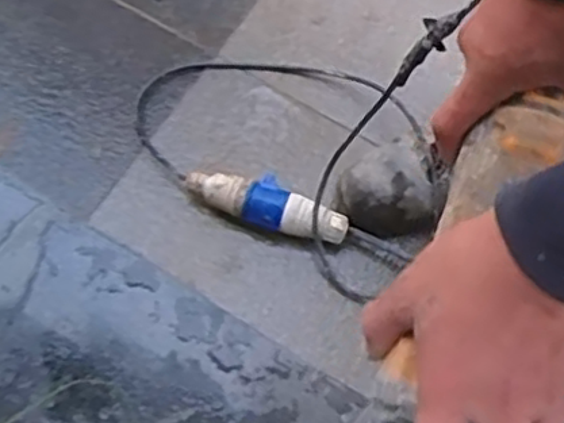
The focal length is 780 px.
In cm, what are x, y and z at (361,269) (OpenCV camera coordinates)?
(9.3, 6.8, 91.4)

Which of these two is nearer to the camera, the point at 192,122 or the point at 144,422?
the point at 144,422

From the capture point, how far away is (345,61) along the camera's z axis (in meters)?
1.028

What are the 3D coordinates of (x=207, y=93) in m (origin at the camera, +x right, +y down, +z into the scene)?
(-0.097, -0.153, 1.018)

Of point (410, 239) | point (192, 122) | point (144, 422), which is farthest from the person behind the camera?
point (192, 122)

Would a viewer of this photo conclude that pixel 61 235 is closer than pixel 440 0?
Yes

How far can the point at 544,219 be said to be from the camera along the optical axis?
0.322 metres

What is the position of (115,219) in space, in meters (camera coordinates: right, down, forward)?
(-0.203, 0.010, 0.953)

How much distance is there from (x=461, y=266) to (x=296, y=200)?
0.567m

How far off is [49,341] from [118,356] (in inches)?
1.76

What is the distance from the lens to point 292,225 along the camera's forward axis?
917 millimetres

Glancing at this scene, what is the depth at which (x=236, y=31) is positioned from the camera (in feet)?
3.469

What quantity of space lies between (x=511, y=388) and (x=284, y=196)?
58.5 cm

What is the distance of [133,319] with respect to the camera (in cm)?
49.6

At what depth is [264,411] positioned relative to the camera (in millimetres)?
477

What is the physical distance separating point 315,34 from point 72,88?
333 millimetres

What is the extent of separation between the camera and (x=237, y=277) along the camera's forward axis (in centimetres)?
93.0

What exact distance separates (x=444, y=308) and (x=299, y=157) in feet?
2.066

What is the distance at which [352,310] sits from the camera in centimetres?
89.1

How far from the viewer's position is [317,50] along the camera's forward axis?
104.5cm

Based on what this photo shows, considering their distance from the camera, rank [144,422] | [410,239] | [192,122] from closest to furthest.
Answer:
1. [144,422]
2. [410,239]
3. [192,122]

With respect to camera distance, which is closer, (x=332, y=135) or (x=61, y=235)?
(x=61, y=235)

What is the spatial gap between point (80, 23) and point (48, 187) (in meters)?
0.236
